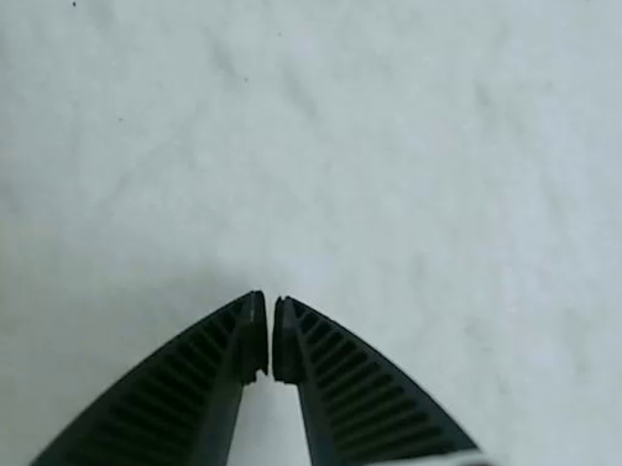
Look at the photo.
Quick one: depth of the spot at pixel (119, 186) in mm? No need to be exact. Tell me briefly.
Along the camera's viewing axis, the spot at pixel (119, 186) is 137mm out.
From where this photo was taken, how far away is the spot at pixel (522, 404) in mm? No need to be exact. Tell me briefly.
The estimated depth of the spot at pixel (522, 404) from the camera is 155mm.
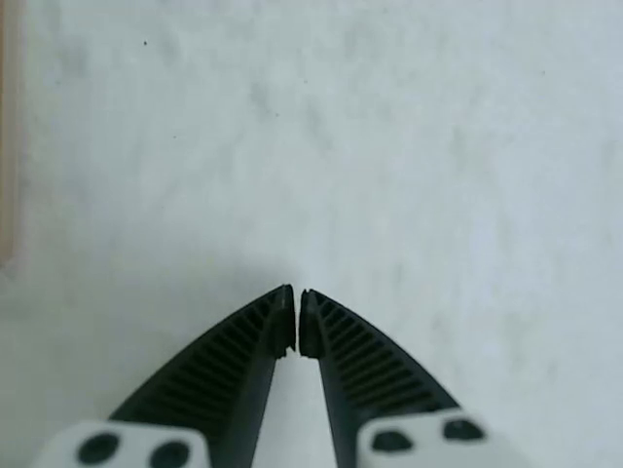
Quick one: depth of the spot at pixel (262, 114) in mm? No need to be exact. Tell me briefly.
Along the camera's viewing axis, the spot at pixel (262, 114) is 145mm out.
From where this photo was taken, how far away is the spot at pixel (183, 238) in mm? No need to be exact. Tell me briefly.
The estimated depth of the spot at pixel (183, 238) from the camera is 140mm.
